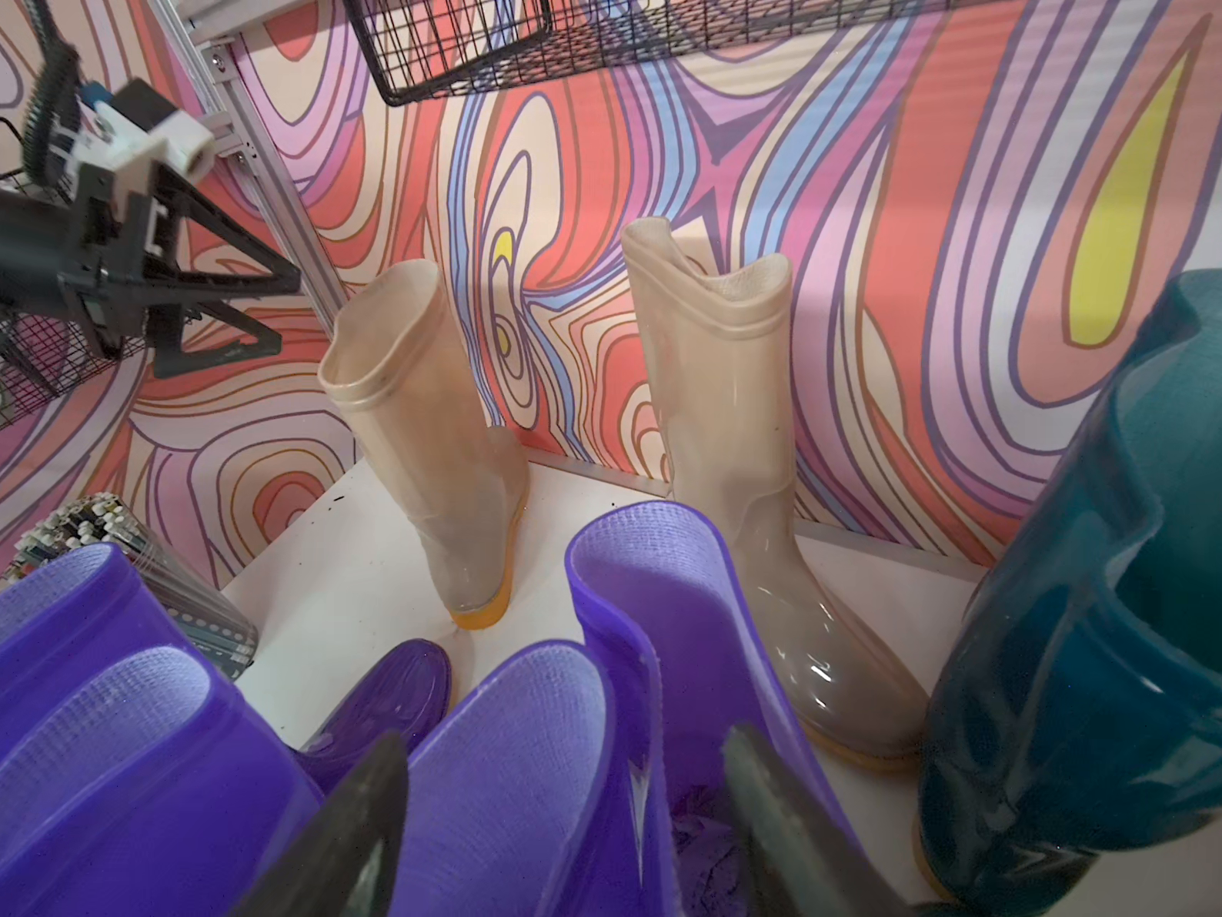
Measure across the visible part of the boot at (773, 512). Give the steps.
Actual size ≈ 29.9 cm
Edge pixels: (697, 270), (851, 759)
Apparent size = √((851 − 697)² + (759 − 270)²) = 513 px
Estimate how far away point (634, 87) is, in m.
0.37
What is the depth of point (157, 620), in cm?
23.9
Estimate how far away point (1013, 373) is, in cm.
34.7
